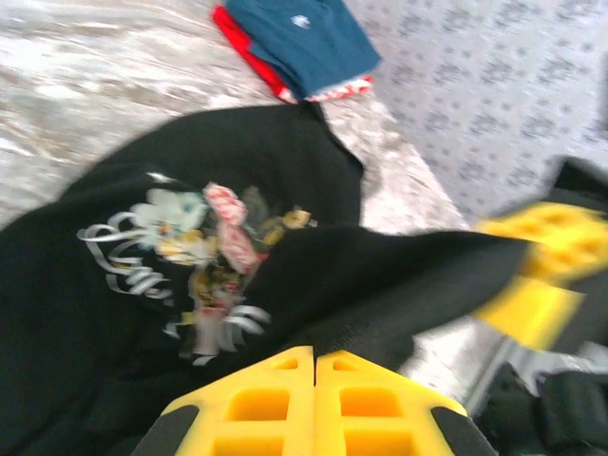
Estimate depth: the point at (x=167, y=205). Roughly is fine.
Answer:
The photo places the point at (x=167, y=205) at a depth of 285mm.
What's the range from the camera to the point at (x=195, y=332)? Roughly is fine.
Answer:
From the viewpoint of this photo, the point at (x=195, y=332) is 265mm away.
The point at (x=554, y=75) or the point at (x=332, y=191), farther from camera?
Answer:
Looking at the point at (x=554, y=75) and the point at (x=332, y=191), the one further back is the point at (x=554, y=75).
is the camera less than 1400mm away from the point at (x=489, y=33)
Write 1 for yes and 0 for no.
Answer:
1
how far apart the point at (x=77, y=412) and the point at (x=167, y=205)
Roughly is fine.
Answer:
Measured point to point, the point at (x=77, y=412) and the point at (x=167, y=205) are 150mm apart.
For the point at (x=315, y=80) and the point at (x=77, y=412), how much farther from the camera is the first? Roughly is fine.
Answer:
Behind the point at (x=77, y=412), at a greater camera distance, sits the point at (x=315, y=80), by 277mm.
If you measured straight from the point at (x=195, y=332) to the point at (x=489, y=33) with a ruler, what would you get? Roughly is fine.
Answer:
The point at (x=195, y=332) and the point at (x=489, y=33) are 650mm apart.
